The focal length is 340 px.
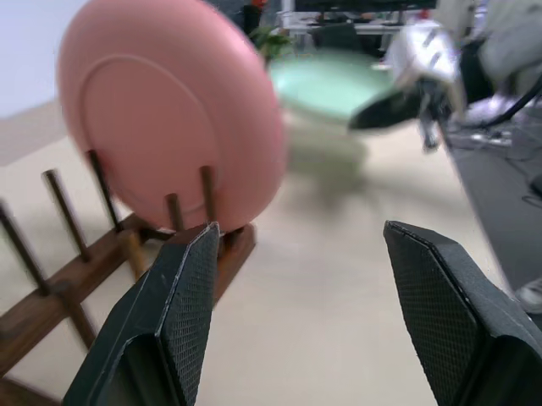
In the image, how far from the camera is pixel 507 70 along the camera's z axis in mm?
305

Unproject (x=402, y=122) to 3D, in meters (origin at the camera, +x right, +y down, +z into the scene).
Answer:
(0.128, -0.082, 0.323)

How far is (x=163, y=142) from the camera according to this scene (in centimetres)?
23.1

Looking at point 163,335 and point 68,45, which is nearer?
point 163,335

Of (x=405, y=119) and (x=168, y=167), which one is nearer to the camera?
(x=168, y=167)

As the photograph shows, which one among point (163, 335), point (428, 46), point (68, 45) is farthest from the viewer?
point (428, 46)

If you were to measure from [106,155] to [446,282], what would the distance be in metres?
0.262

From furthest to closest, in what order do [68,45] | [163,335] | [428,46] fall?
1. [428,46]
2. [68,45]
3. [163,335]

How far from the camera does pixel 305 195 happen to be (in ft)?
1.207

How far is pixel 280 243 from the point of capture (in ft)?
0.985

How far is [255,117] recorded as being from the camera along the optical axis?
0.671 feet

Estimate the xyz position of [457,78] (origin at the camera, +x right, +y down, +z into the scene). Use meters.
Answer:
(0.165, -0.114, 0.292)

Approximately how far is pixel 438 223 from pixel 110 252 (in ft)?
0.974

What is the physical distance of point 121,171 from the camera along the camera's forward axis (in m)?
0.267

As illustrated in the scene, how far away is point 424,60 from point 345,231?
16.4cm

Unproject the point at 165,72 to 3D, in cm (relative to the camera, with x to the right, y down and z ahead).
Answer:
(-6.3, -8.1, 19.9)

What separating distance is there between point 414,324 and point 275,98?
0.539 ft

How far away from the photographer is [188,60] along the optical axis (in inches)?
7.49

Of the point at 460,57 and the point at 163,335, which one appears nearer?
the point at 163,335

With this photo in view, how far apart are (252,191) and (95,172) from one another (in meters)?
0.132

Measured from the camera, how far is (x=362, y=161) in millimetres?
436

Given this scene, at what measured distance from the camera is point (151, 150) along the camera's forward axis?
24.0cm

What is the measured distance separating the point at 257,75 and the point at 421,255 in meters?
0.154
